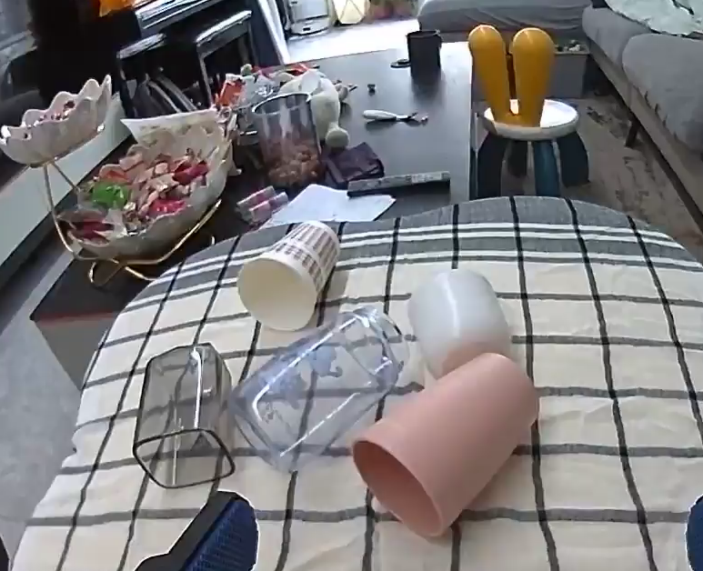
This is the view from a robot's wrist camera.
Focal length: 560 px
- Determine whether the point at [547, 543] is positioned farther from the camera than the point at [51, 504]. True or false?
- False.
- Give the depth of the point at [17, 533] relative to the camera.
- About 0.965 meters.
- The point at [31, 465] — depth?
- About 1.115 meters.
- Going by depth from the camera, is the point at [565, 0] the nearer one relative to the point at [514, 425]? True or false?
- False.
- Checking: how far is the point at [660, 15] from my camera right now?
- About 1.551 meters.
- Give me the direct distance from the point at [660, 15] to the point at [514, 425].
- About 1.855 meters.
